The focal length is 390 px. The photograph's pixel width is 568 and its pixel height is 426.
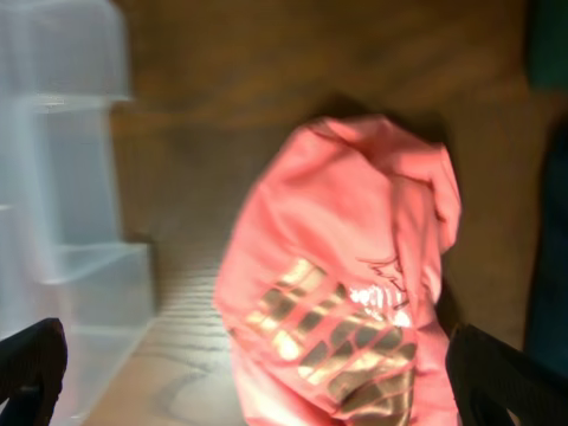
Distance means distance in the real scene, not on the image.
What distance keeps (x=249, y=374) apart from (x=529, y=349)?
0.174 meters

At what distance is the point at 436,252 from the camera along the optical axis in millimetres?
222

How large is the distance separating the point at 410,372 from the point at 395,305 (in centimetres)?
4.1

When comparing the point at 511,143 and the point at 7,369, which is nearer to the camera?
the point at 7,369

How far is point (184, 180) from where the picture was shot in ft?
0.854

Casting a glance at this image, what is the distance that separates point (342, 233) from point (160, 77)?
15.7 centimetres

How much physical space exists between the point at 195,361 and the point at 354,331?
0.131m

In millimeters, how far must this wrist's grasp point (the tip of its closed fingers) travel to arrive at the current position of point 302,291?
135

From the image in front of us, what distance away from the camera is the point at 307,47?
0.234m

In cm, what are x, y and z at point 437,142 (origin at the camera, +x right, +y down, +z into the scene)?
(9.1, -4.2, 23.4)

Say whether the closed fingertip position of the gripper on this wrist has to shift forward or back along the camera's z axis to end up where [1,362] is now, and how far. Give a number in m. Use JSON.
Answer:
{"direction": "back", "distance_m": 0.027}

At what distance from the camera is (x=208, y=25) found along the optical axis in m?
0.239

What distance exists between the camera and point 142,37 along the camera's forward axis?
246 millimetres

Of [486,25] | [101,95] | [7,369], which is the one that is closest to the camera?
[7,369]

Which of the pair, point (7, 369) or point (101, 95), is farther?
point (101, 95)

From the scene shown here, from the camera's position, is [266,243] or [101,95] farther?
[101,95]

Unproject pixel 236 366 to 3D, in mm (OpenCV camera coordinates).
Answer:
(-33, 105, 263)

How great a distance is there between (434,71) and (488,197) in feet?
0.264

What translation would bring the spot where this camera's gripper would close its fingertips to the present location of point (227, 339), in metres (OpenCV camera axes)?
(-0.034, 0.058, 0.185)

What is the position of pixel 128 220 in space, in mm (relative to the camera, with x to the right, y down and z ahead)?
(-113, 6, 272)

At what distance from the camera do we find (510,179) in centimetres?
23.3

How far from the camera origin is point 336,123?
0.219 m

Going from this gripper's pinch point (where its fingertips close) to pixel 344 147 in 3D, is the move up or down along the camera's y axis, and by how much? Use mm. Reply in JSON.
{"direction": "up", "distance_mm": 70}

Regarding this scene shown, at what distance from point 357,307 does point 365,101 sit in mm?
122

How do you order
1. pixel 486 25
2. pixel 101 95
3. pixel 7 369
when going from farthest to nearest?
1. pixel 101 95
2. pixel 486 25
3. pixel 7 369

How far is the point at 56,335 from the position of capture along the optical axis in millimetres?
87

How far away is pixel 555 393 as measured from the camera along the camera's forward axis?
0.067 metres
